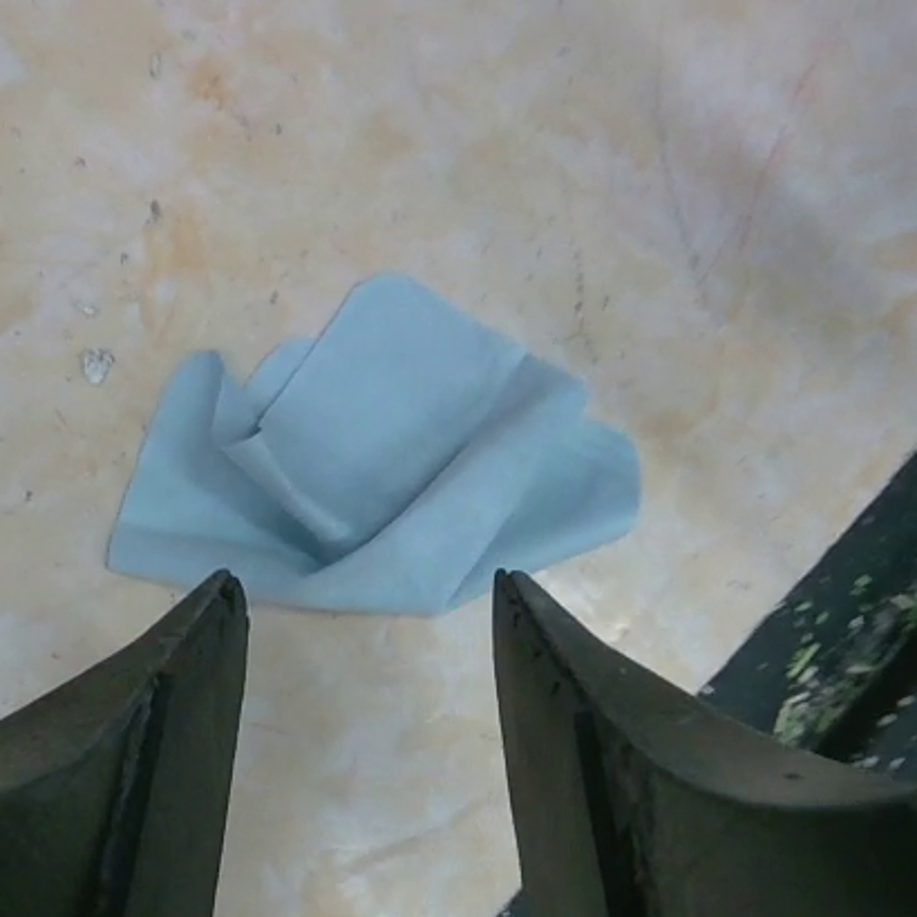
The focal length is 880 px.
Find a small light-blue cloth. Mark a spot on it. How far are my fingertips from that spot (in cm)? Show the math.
Where the fingertips would meet: pixel (370, 595), depth ≈ 14.9 cm
Small light-blue cloth: pixel (401, 457), depth ≈ 22.4 cm
Ahead = object depth − fingertip depth = 22.4 − 14.9 = 7.5 cm
Right of the fingertips ≈ 0.8 cm
Down from the fingertips ≈ -2.5 cm
Total distance = √(ahead² + right² + down²) = √(7.5² + 0.8² + (-2.5)²) = 7.9 cm
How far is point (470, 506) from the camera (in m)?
0.221
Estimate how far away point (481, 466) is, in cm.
22.4
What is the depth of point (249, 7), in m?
0.240
